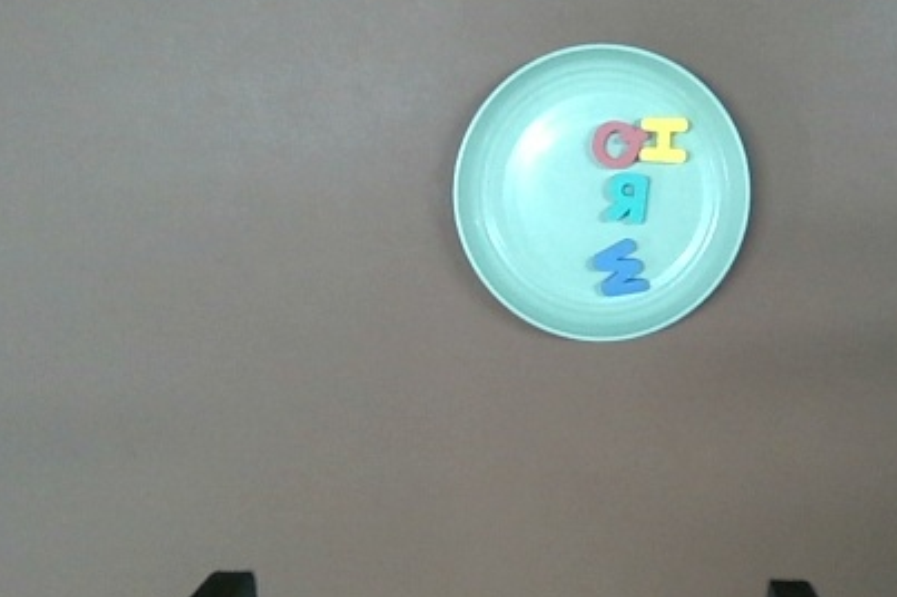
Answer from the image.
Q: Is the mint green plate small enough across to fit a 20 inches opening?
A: yes
